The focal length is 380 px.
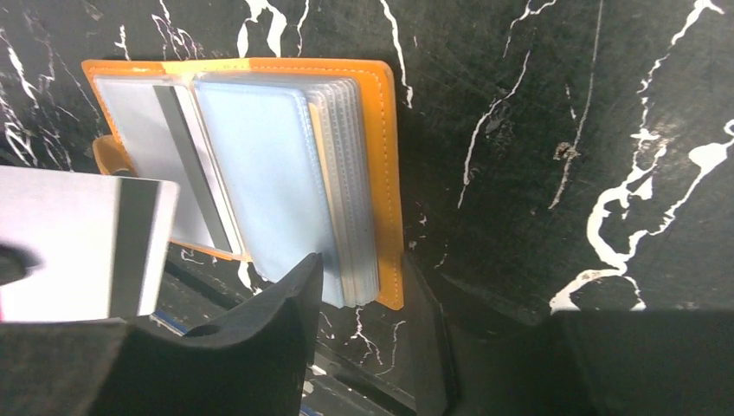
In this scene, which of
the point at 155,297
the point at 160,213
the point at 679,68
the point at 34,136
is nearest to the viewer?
the point at 679,68

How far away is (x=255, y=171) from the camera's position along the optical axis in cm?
14.0

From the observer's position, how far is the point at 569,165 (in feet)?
0.360

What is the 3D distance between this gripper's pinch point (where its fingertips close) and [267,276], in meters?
0.056

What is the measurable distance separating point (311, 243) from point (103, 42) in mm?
135

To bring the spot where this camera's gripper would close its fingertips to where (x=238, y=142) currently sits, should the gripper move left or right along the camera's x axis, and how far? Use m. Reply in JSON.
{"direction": "left", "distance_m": 0.045}

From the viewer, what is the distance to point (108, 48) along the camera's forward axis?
6.69 inches

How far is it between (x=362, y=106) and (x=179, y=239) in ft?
0.476

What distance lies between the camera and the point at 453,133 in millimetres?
120

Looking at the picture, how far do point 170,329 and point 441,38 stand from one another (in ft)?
1.065

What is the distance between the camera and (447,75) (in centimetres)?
11.1

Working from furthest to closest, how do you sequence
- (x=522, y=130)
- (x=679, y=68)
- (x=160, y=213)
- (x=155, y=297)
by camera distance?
(x=155, y=297)
(x=160, y=213)
(x=522, y=130)
(x=679, y=68)

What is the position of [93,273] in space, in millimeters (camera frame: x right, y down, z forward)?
(-108, 24, 147)

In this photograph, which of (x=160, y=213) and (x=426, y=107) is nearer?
(x=426, y=107)

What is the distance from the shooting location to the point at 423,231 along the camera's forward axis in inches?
5.74

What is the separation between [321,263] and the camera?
0.142 meters

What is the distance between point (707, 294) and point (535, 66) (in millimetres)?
86

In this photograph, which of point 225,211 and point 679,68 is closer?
point 679,68

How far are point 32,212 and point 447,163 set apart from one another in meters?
0.141

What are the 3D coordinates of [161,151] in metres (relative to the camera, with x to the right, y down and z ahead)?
(-0.096, -0.028, 0.173)

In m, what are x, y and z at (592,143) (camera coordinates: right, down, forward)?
(0.063, -0.019, 0.104)

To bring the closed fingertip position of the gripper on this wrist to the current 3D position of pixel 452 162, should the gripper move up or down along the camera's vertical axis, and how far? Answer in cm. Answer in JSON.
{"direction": "up", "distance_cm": 3.6}

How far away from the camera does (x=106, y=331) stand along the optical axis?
3.3 centimetres

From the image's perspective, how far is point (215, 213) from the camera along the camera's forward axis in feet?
0.593

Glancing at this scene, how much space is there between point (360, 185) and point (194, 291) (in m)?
0.196

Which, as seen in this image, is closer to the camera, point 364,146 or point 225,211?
point 364,146

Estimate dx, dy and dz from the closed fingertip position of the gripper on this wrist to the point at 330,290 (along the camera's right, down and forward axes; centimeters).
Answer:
(-1.4, 1.3, 0.5)
